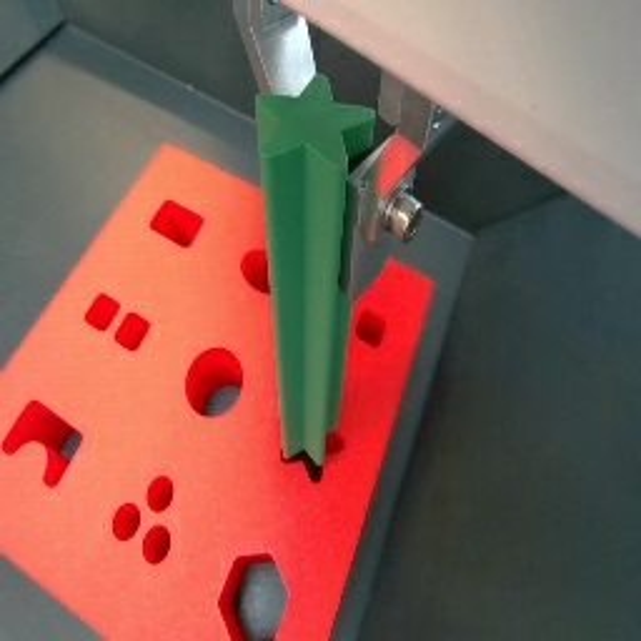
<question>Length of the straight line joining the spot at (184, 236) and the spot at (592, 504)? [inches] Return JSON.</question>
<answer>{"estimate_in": 11.5}</answer>
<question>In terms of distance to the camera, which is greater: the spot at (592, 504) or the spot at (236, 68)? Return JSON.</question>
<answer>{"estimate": "spot at (236, 68)"}</answer>
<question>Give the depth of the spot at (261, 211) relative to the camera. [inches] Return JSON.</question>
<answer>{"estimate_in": 11.5}</answer>
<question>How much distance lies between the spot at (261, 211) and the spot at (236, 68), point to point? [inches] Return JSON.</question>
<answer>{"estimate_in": 6.1}</answer>
